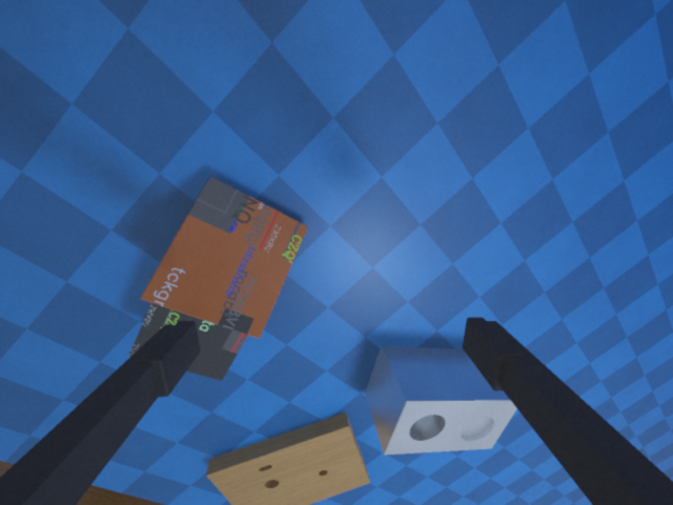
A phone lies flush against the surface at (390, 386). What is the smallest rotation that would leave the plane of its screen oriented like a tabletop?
90°.
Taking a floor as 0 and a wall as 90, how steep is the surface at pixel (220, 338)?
0°.
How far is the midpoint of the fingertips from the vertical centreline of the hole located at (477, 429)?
18.5 centimeters.
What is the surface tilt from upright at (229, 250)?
59°.
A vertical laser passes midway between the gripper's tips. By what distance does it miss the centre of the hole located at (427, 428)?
14.8 centimeters.
